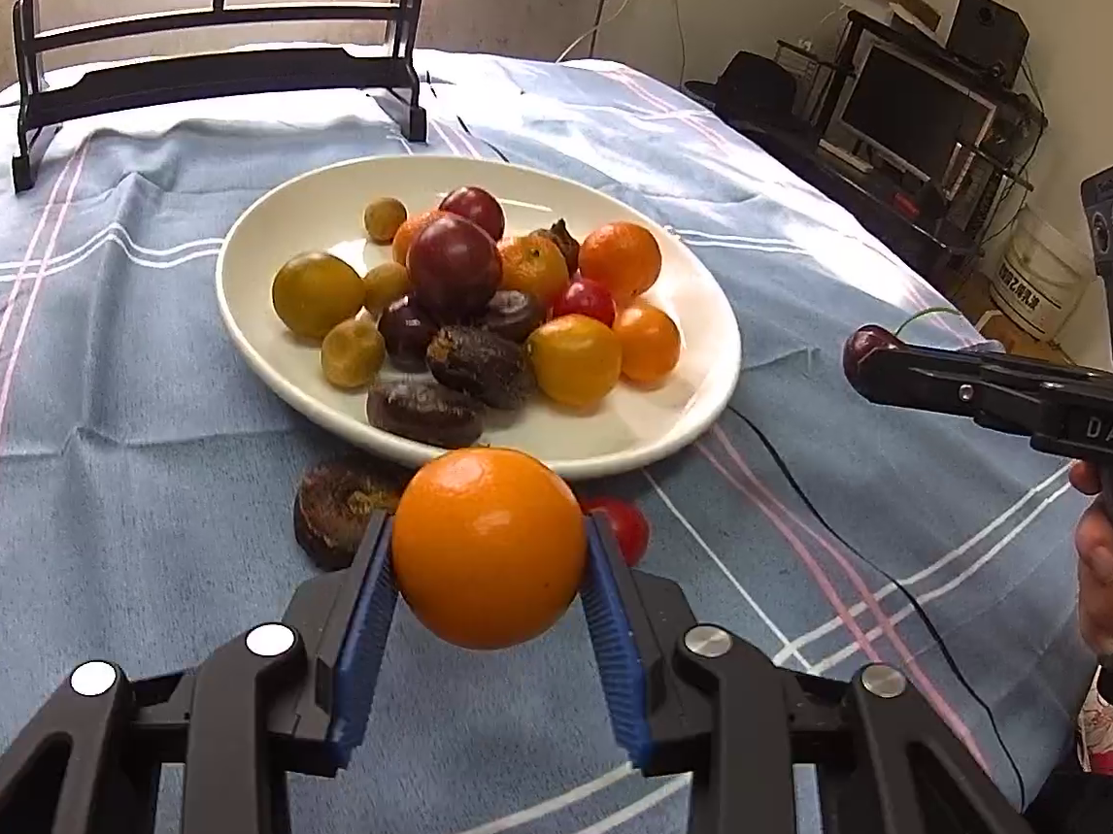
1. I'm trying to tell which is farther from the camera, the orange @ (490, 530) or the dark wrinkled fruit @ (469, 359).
dark wrinkled fruit
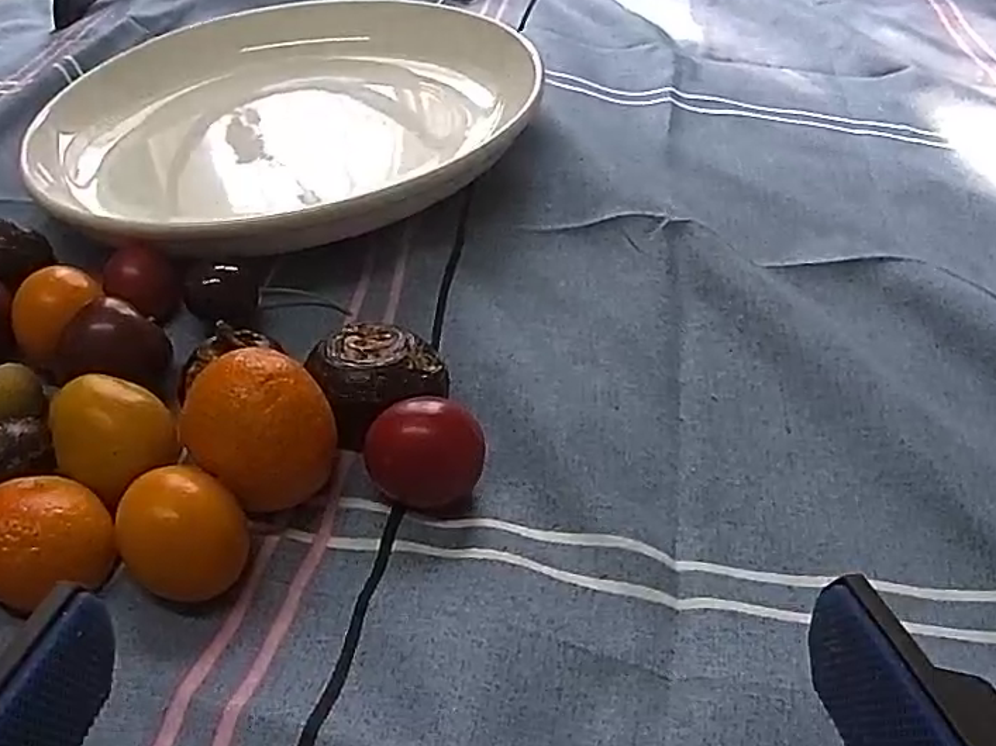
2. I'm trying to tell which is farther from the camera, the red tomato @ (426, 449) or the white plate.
white plate
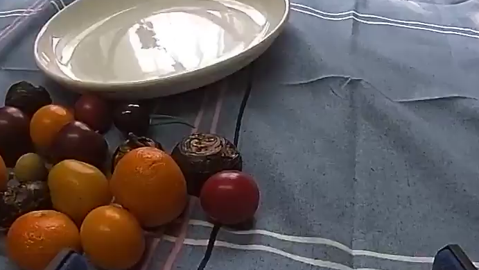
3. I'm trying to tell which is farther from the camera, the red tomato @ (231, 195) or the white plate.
white plate
